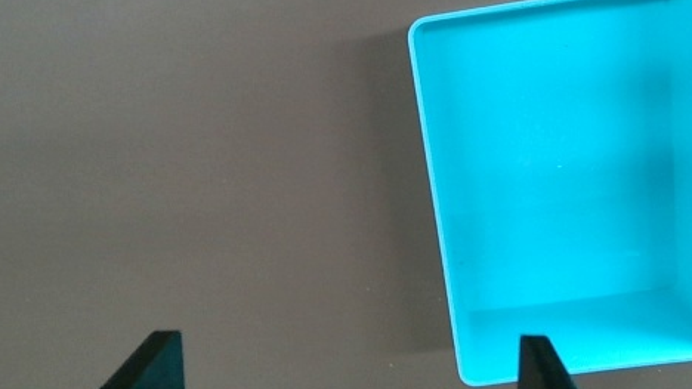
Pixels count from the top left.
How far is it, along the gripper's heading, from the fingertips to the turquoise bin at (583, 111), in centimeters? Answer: ~37 centimeters
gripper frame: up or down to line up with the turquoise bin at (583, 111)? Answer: up
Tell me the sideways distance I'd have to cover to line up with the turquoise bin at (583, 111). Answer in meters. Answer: 0.19 meters to the right
